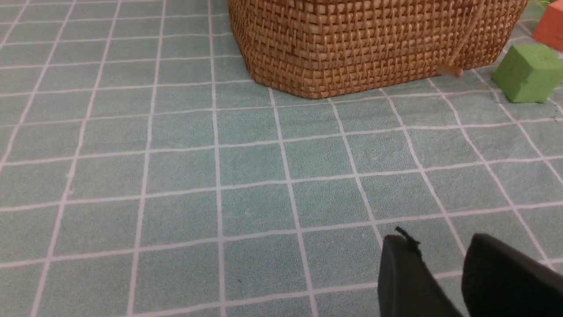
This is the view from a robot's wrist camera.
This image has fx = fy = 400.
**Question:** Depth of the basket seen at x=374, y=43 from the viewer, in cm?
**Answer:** 31.6 centimeters

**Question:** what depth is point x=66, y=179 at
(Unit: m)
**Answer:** 0.269 meters

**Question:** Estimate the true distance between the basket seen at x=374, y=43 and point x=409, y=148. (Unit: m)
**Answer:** 0.087 meters

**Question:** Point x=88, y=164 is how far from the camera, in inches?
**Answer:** 11.0 inches

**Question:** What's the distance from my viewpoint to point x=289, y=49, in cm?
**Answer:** 31.0 centimeters

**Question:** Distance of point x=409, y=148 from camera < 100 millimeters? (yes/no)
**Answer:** no

